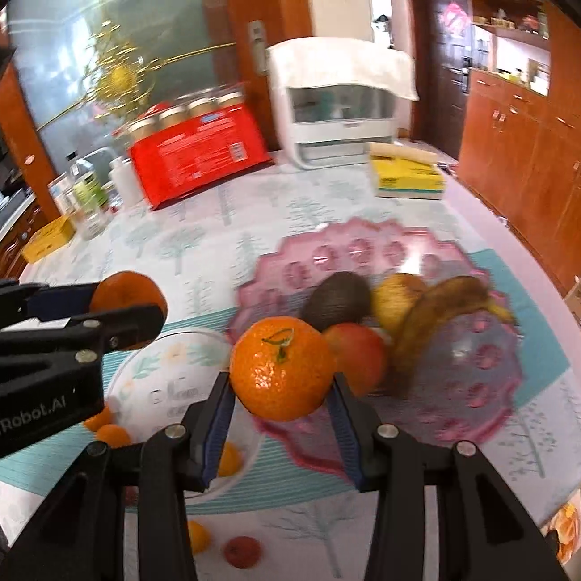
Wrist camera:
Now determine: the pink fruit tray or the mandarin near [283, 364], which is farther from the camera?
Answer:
pink fruit tray
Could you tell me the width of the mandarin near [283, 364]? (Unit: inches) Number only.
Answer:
1.7
